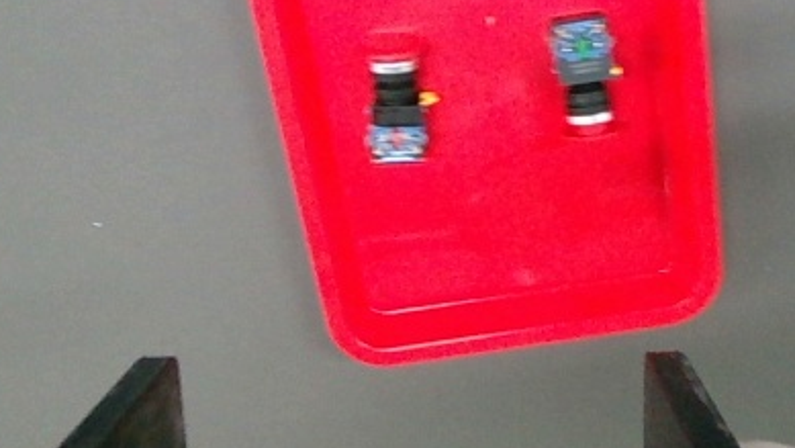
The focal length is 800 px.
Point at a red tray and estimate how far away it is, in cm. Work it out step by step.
Position in the image: (534, 232)
Edges: (281, 122), (705, 55)
Size in the image = sqrt((705 - 281)^2 + (122 - 55)^2) = 429 px
Physical size ≈ 26.6 cm
Distance from the camera = focal length * physical size / size in the image = 800 * 26.6 / 429 = 49.6 cm
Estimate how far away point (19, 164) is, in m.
0.519
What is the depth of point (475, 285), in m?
0.549
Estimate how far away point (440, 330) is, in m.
0.543
